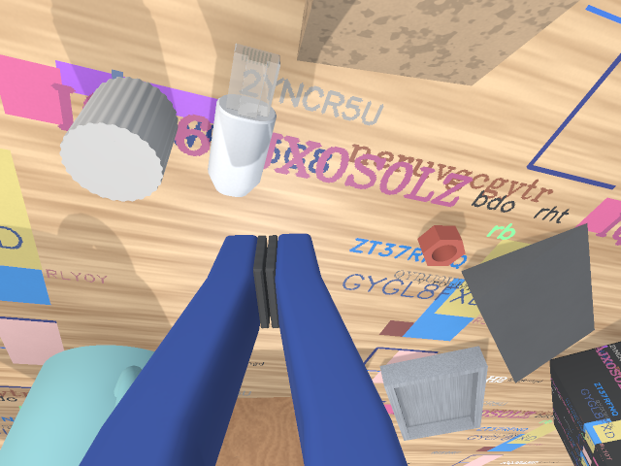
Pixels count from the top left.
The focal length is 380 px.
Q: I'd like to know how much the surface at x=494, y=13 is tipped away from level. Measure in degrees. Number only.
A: 39
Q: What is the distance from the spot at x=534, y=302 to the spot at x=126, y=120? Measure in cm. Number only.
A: 19.1
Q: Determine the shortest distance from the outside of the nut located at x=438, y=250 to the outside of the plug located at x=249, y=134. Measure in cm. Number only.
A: 7.4
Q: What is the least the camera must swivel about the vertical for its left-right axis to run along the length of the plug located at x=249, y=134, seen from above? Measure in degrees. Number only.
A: 73
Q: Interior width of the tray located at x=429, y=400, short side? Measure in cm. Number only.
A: 5.2
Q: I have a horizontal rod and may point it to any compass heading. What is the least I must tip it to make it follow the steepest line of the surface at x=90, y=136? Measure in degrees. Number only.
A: 0
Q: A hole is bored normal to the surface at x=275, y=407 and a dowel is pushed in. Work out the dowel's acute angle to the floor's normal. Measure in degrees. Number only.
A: 90
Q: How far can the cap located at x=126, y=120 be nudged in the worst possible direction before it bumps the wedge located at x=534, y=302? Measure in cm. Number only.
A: 13.8
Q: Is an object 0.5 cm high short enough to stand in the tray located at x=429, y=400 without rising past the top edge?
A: yes
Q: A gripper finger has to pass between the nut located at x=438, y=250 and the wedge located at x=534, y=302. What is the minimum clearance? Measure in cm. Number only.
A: 2.0
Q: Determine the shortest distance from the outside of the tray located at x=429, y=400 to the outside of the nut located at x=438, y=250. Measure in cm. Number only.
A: 10.1
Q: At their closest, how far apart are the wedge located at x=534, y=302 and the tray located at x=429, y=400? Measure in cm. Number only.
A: 1.0
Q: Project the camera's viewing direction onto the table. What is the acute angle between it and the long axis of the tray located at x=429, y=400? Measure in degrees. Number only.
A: 11
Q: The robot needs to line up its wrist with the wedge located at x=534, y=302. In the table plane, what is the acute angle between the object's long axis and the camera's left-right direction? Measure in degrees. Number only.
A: 60
